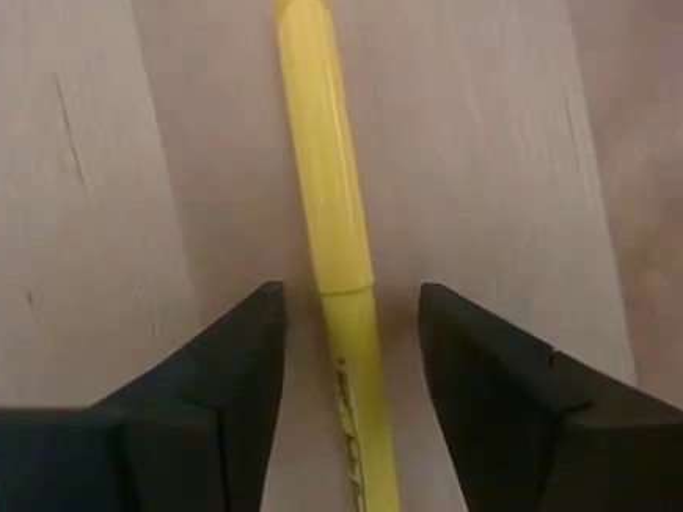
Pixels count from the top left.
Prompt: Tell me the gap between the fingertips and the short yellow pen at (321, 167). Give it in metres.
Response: roughly 0.035 metres

